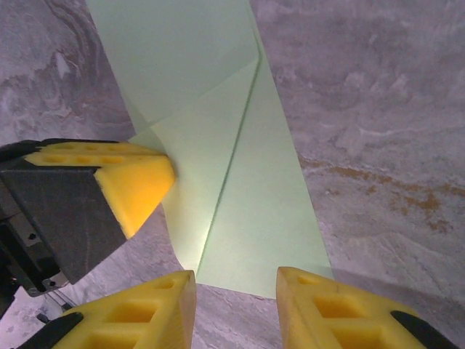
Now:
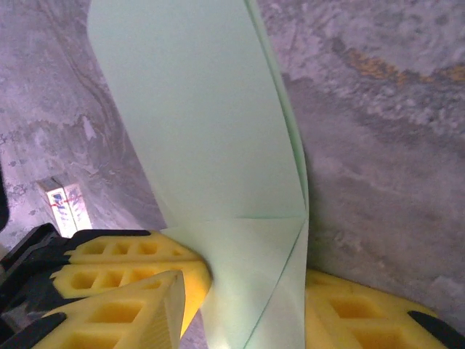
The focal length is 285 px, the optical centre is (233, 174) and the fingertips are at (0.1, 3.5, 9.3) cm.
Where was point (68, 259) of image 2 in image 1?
[39, 150]
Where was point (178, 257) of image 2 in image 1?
[145, 152]
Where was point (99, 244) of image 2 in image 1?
[69, 145]
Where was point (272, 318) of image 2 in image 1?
[231, 196]
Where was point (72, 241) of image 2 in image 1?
[42, 142]
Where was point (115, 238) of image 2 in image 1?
[84, 143]
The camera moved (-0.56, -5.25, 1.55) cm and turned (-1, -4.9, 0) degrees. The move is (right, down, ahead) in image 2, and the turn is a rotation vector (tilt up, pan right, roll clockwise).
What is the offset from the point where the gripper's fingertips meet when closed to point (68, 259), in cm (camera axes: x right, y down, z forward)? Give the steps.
Same point in image 1: (39, 150)
Lens distortion: small
Without the rotation = (39, 150) rotated by (1, 4.9, 0) degrees = (73, 146)
Parallax in y = 146 − 259 = -113 px
Pixels from centre = 146 − 174 = -28 px
Depth = (focal length × move down − pixels from centre × move ahead) ÷ parallax = (285 × (-5.25) − (-28) × 1.55) ÷ (-113) = (-1496.25 − (-43.4)) ÷ (-113) = -1452.85 ÷ (-113) = 12.9 cm
Right of the camera = (x − centre x) × depth ÷ focal length = (68 − 233) × 12.9 ÷ 285 = -7.5 cm
Down from the camera = (y − centre y) × depth ÷ focal length = (259 − 174) × 12.9 ÷ 285 = 3.8 cm
Offset = (right, down, depth) − fingertips = (-7.5, 3.8, 12.9) − (0.1, 3.5, 9.3) = (-7.6, 0.3, 3.6) cm
Between the fingers? no
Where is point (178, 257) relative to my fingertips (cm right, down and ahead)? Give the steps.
Same point in image 1: (145, 152)
Lens distortion: small
Without the rotation = (145, 152) rotated by (1, 4.9, 0) degrees = (171, 148)
Parallax in y = 148 − 257 = -109 px
Pixels from centre = 148 − 174 = -26 px
Depth = (focal length × move down − pixels from centre × move ahead) ÷ parallax = (285 × (-5.25) − (-26) × 1.55) ÷ (-109) = (-1496.25 − (-40.3)) ÷ (-109) = -1455.95 ÷ (-109) = 13.4 cm
Right of the camera = (x − centre x) × depth ÷ focal length = (178 − 233) × 13.4 ÷ 285 = -2.6 cm
Down from the camera = (y − centre y) × depth ÷ focal length = (257 − 174) × 13.4 ÷ 285 = 3.9 cm
Offset = (right, down, depth) − fingertips = (-2.6, 3.9, 13.4) − (0.1, 3.5, 9.3) = (-2.7, 0.4, 4.1) cm
Between the fingers? no
